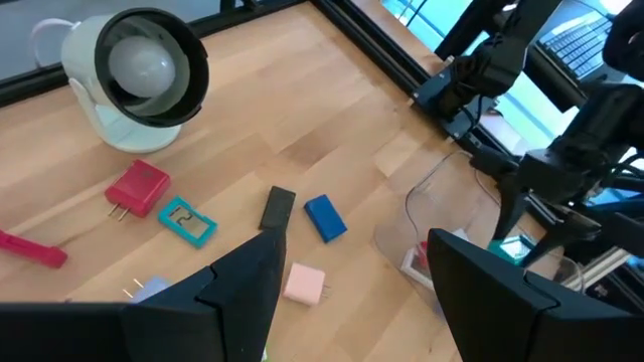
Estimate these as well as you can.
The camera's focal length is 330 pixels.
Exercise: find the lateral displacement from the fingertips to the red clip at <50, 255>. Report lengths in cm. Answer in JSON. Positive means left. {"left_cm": 28.9}
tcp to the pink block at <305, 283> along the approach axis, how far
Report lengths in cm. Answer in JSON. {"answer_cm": 23.5}
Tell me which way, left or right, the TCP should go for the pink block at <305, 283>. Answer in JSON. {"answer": "left"}
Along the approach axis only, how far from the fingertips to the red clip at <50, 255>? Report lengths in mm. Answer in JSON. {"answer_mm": 185}
